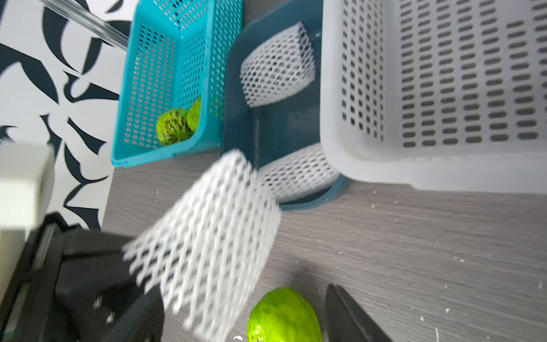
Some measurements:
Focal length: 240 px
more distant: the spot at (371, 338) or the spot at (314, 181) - The spot at (314, 181).
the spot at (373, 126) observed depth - 243 millimeters.
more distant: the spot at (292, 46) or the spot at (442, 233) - The spot at (292, 46).
